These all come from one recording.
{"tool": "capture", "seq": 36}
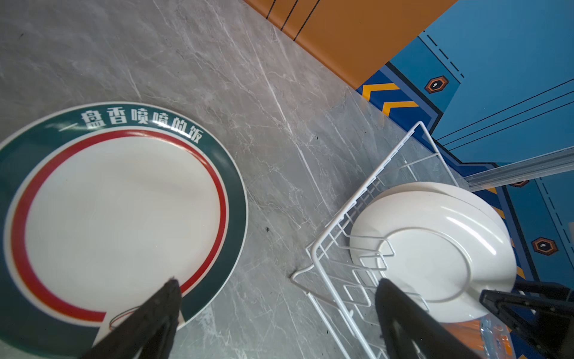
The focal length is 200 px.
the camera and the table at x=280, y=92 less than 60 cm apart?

Yes

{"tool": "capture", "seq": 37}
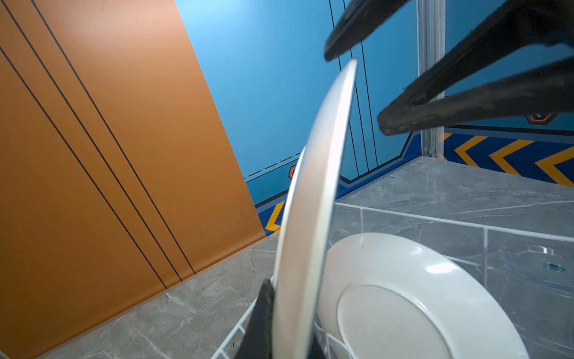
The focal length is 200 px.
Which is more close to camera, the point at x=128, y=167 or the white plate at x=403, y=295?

The white plate at x=403, y=295

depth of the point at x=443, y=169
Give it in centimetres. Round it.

About 54 cm

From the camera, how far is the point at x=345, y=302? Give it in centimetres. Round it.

About 21 cm

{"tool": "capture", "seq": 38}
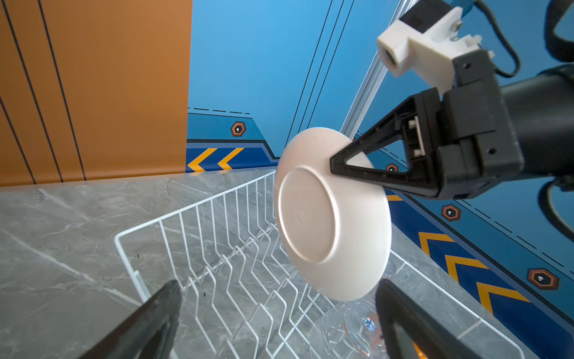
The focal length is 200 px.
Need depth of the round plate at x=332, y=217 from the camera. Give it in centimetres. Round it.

About 19 cm

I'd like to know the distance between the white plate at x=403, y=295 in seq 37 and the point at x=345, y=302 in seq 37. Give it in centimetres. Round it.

About 6 cm

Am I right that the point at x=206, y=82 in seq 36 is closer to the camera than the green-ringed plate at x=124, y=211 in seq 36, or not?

No

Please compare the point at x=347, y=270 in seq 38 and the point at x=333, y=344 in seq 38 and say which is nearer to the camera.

The point at x=347, y=270 in seq 38

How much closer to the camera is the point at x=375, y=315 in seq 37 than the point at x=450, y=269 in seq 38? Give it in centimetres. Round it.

39 cm

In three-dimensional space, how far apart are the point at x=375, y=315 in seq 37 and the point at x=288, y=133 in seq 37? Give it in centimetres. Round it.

About 40 cm

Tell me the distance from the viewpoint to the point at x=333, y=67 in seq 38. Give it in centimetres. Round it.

About 62 cm

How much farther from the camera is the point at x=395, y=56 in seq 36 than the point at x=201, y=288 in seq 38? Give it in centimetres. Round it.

13 cm

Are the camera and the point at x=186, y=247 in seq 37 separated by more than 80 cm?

No

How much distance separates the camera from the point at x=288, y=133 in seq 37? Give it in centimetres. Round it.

About 51 cm

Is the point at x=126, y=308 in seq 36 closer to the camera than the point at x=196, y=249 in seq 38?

Yes

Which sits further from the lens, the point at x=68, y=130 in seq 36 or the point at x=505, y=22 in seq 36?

The point at x=505, y=22 in seq 36

